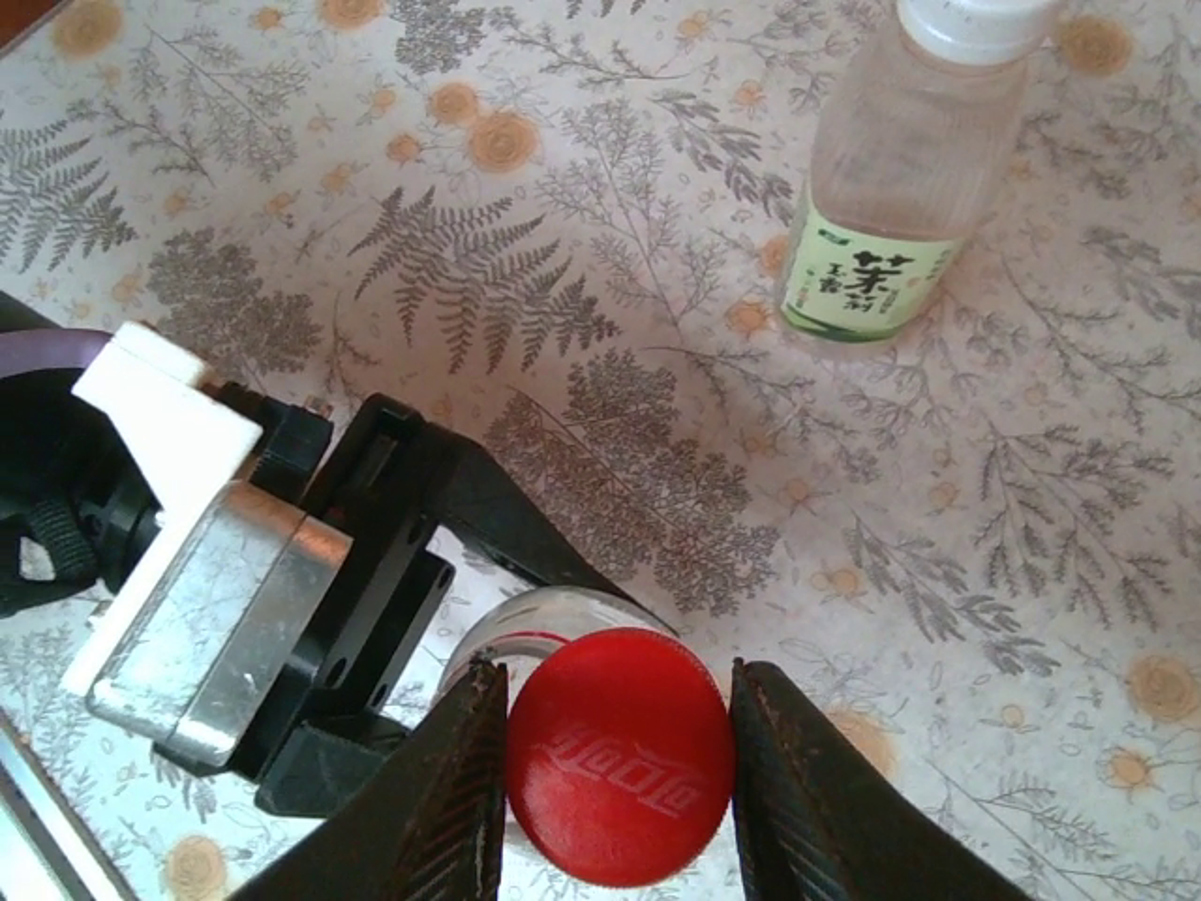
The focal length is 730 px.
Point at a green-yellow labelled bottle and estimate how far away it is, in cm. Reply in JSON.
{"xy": [897, 188], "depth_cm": 23.1}
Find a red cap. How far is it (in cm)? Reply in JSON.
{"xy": [620, 757], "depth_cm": 8.9}
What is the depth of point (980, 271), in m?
0.369
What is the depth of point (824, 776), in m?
0.063
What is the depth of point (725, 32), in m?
0.420
